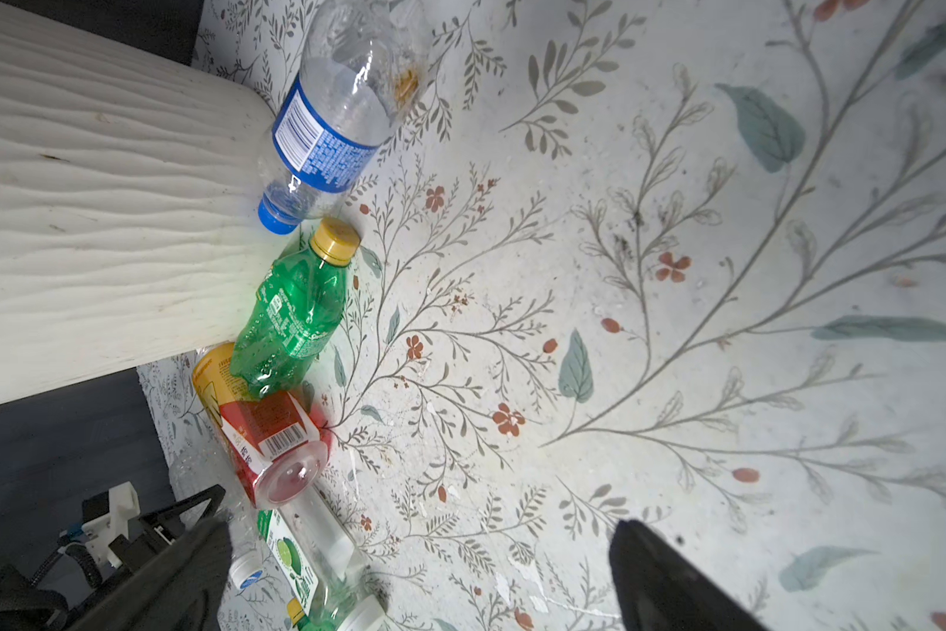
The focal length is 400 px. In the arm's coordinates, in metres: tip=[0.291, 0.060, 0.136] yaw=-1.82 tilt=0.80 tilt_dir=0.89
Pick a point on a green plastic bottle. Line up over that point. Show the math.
Green plastic bottle: pixel (302, 293)
Where the gripper would land: (599, 396)
Gap right in the image ≈ -0.193 m
Gap up in the image ≈ 0.034 m
Image right, in the arm's axes = (cos(yaw), sin(yaw)) = (cos(-1.82), sin(-1.82)) = (-0.247, -0.969)
Image up, in the arm's axes = (-sin(yaw), cos(yaw)) = (0.969, -0.247)
Move = gap right · image right + gap up · image up = -0.193 · (-0.247, -0.969) + 0.034 · (0.969, -0.247) = (0.081, 0.179) m
Target = tip + move = (0.291, 0.060) + (0.081, 0.179) = (0.372, 0.239) m
Distance to move = √(0.081² + 0.179²) = 0.196 m
Lined up to begin with (within 0.02 m)? 0.196 ≥ 0.02, so no
